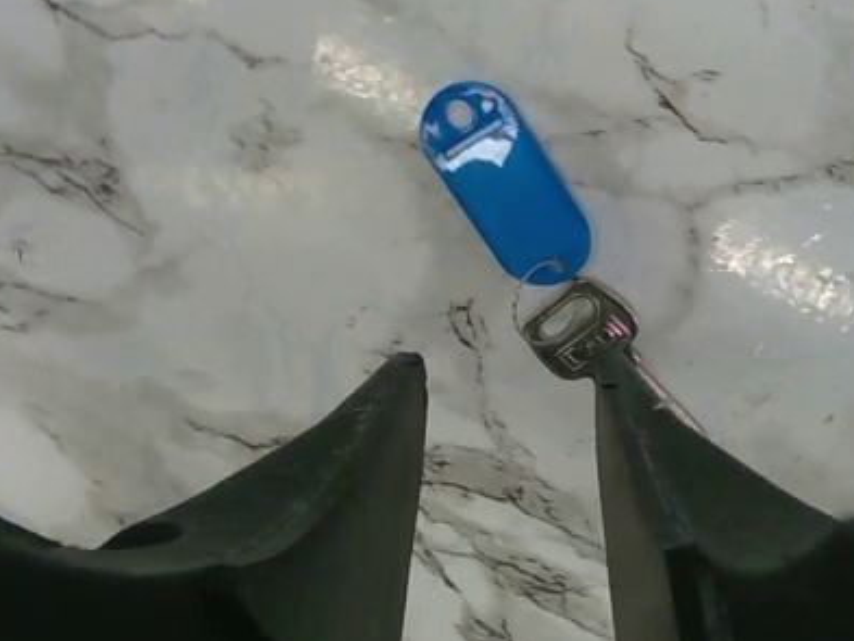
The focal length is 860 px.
Side to side, the width of the blue key is about 2.1 cm.
The maximum extent of the blue key is roughly 4.8 cm.
